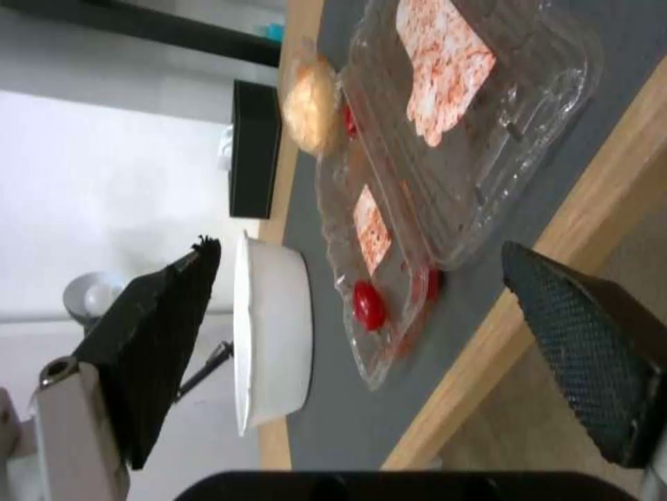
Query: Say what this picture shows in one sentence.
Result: A gripper with black textured fingers is held over a dark tabletop with wooden edges, where an open clear plastic container holds a red object and red-smeared white pieces next to a white container.
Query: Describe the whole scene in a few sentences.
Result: The view is turned sideways and shows a dark grey table with light wooden edges, with an open clear plastic container holding red-stained white pieces and a shiny red object. A white container, a black box and a tan, rounded item in clear wrap are also on the table, and a pale wall is behind them. Two black textured gripper fingers reach in from the edges of the photo.
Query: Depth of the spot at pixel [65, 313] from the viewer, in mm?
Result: ~974 millimeters
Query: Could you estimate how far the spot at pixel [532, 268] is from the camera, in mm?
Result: ~105 millimeters
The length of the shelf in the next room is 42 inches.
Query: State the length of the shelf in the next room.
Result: The shelf in the next room is 42 inches long.
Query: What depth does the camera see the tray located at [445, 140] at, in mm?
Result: ~221 millimeters
